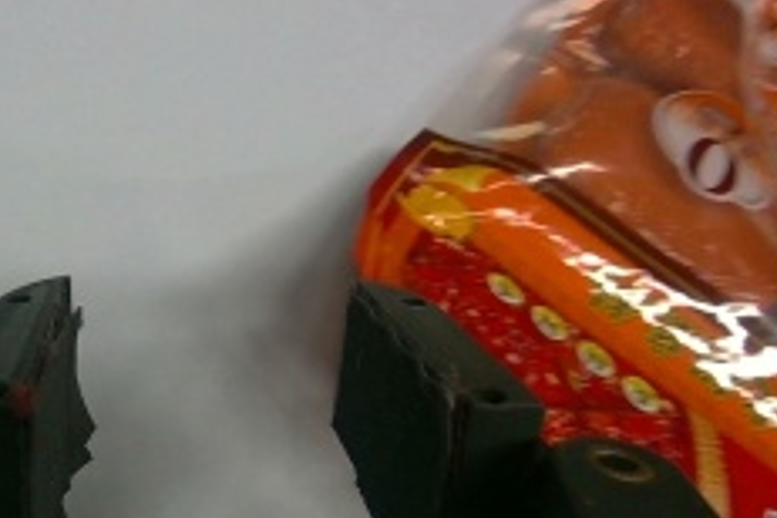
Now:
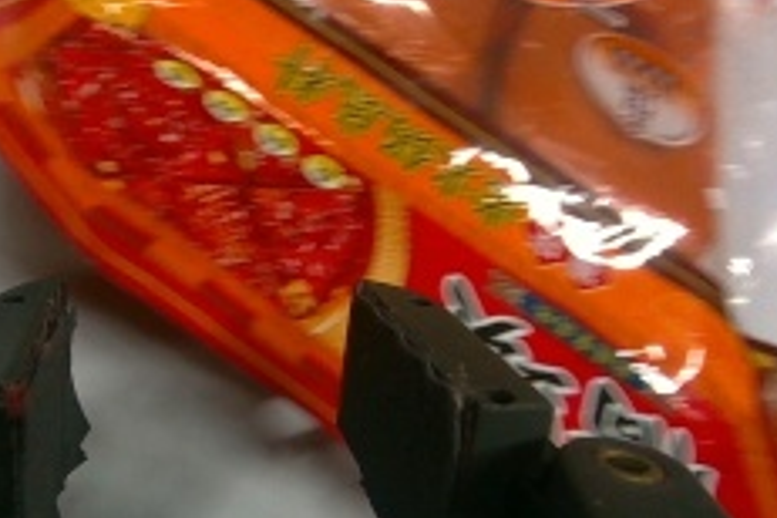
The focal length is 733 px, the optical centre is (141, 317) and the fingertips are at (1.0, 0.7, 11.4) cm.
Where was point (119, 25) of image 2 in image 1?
[450, 237]
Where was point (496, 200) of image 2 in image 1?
out of view
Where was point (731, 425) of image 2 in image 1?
out of view
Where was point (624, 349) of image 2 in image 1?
out of view
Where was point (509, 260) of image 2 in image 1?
out of view
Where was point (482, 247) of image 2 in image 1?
out of view
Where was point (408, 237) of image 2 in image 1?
[725, 467]
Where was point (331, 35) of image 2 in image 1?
[644, 258]
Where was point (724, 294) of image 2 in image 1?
out of view
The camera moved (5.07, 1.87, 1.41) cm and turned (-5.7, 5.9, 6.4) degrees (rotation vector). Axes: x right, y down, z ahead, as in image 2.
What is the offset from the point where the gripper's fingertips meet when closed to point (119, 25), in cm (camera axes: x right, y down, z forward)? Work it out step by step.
Same point in image 1: (450, 237)
Lens distortion: small
Without the rotation = (450, 237) rotated by (5.7, -5.9, -6.4) degrees = (355, 137)
Disparity in x = 355 - 119 = 236 px
Pixels from centre = 355 - 141 = 214 px
Depth = (focal length * move right - pixels from centre * move ahead) / disparity = (733 * 5.07 - 214 * 1.41) / 236 = (3716.31 - 301.74) / 236 = 3414.57 / 236 = 14.5 cm
Right of the camera = (x - centre x) * depth / focal length = (119 - 141) * 14.5 / 733 = -0.4 cm
Down from the camera = (y - centre y) * depth / focal length = (25 - 317) * 14.5 / 733 = -5.8 cm
Offset = (right, down, depth) - fingertips = (-0.4, -5.8, 14.5) - (1.0, 0.7, 11.4) = (-1.4, -6.5, 3.1) cm
If I closed now, would that point be between the fingertips? no
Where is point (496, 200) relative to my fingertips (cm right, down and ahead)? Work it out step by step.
Same point in image 1: out of view, so can't triangulate
Depth ~ 15.5 cm
Right of the camera = (x - centre x) * depth / focal length = (496 - 141) * 15.5 / 733 = 7.5 cm
Down from the camera = (y - centre y) * depth / focal length = (200 - 317) * 15.5 / 733 = -2.5 cm
Offset = (right, down, depth) - fingertips = (7.5, -2.5, 15.5) - (1.0, 0.7, 11.4) = (6.5, -3.2, 4.1) cm
If I closed now, would that point be between the fingertips? no
